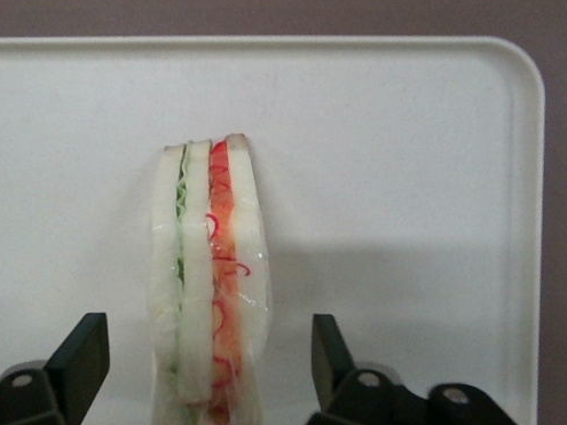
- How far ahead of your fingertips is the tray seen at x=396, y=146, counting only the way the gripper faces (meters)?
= 0.099
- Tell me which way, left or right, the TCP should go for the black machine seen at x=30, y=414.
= left
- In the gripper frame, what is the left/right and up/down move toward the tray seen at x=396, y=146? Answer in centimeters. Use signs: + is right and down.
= +9.8, -5.9
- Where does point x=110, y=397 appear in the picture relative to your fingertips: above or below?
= below
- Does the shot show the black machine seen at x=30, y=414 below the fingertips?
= yes
